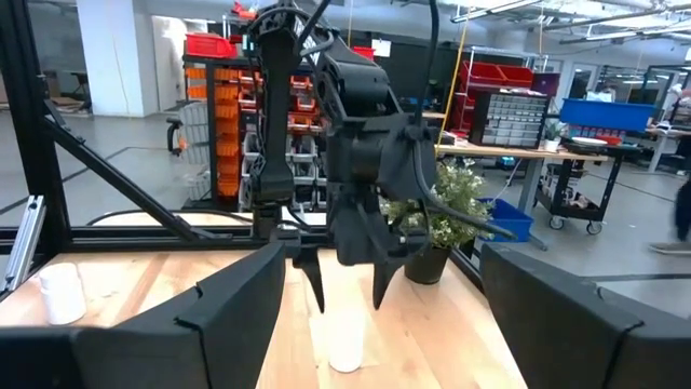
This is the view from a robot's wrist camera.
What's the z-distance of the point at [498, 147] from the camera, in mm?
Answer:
2499 millimetres
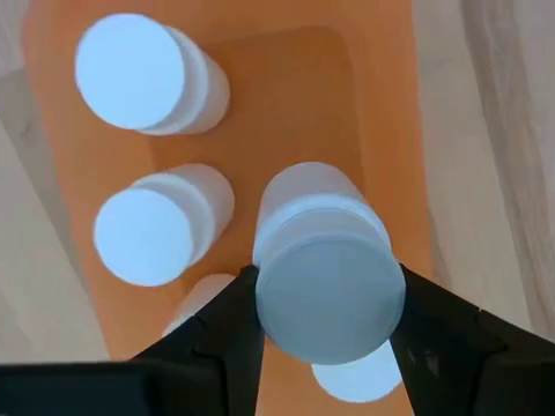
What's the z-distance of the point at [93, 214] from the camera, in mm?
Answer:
197 millimetres
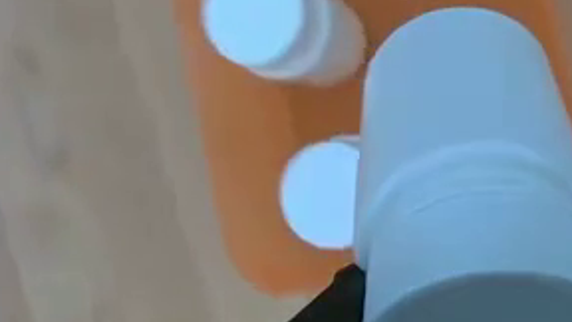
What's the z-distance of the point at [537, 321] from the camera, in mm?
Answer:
74 millimetres
